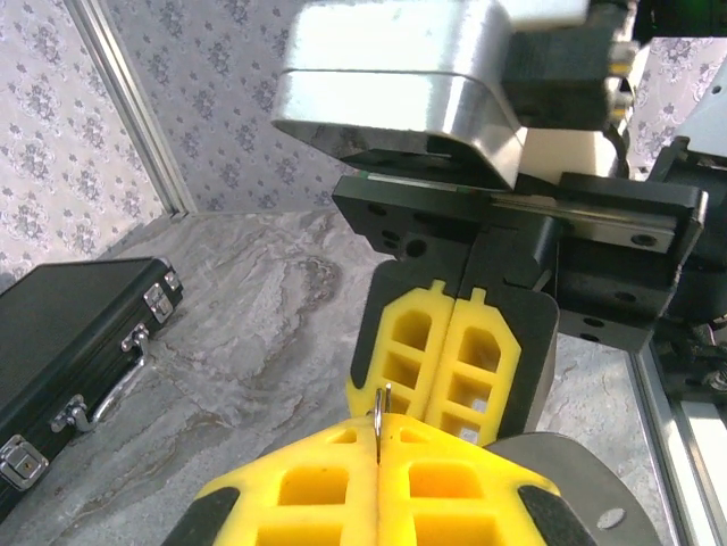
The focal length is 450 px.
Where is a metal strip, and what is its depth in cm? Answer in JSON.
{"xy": [89, 17], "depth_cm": 68.4}
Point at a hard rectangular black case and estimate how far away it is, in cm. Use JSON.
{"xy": [80, 321], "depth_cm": 43.5}
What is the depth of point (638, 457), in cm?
30.0
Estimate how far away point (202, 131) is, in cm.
77.9
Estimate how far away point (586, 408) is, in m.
0.34
